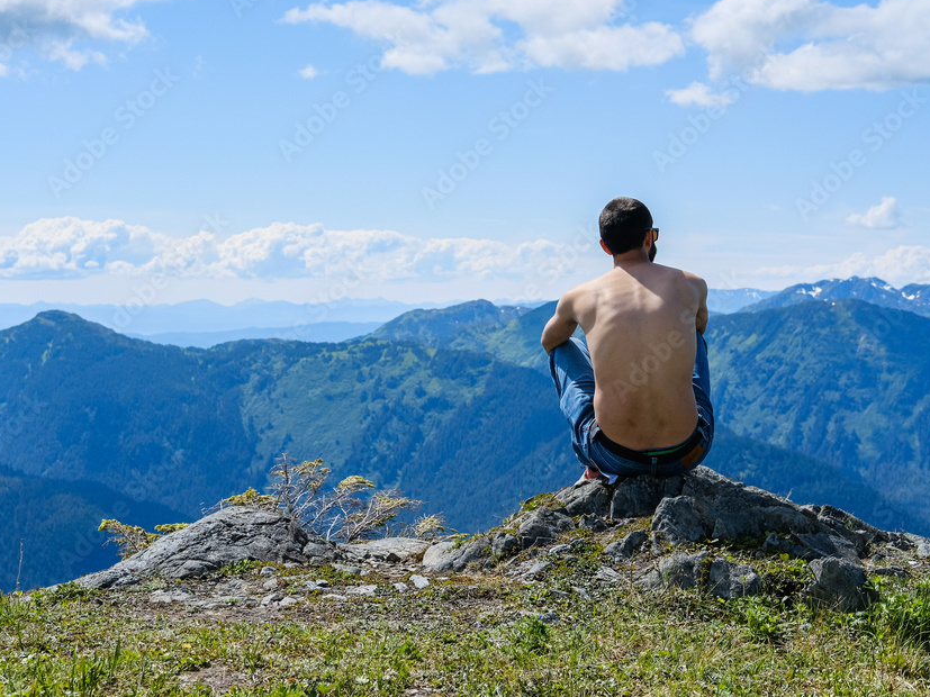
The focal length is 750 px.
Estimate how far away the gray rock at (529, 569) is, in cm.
851.6
